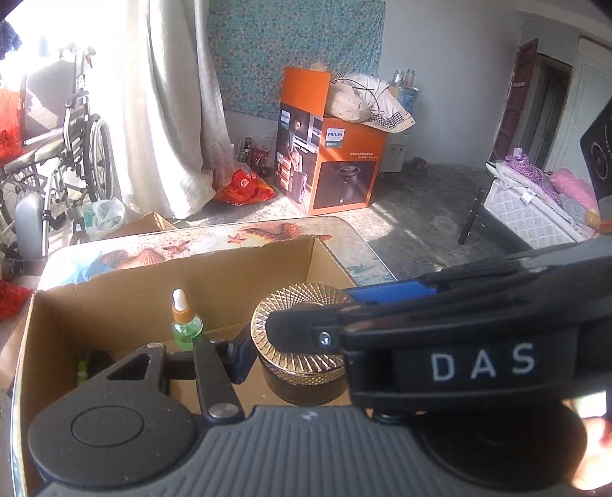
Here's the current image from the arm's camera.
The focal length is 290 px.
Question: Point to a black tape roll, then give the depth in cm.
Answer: I can't answer that: there isn't a black tape roll in the photo.

Question: Give the depth of the point at <360, 174> relative to the camera. Answer in a sentence.
Answer: The depth of the point at <360, 174> is 148.9cm.

Question: Which object has the greater depth, the gold diamond-textured lid or the point at <115, 218>? Answer in a sentence.
Answer: When the gold diamond-textured lid and the point at <115, 218> are compared by camera distance, the farther is the point at <115, 218>.

Question: In this picture, how far from the camera is the open brown cardboard box at <114, 305>? Answer in a sentence.
Answer: Relative to the camera, the open brown cardboard box at <114, 305> sits at a depth of 25.2cm.

